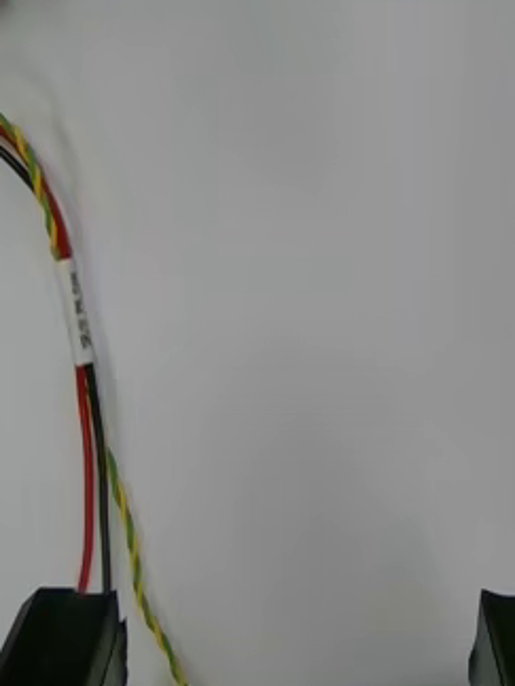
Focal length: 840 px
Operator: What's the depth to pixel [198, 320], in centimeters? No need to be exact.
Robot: approx. 19cm
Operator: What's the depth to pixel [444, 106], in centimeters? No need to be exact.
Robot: approx. 16cm
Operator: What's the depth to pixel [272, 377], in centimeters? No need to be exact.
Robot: approx. 19cm
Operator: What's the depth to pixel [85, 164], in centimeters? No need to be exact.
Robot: approx. 18cm
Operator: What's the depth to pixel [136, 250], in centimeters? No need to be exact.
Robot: approx. 18cm
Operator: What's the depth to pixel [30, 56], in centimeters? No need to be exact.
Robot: approx. 17cm
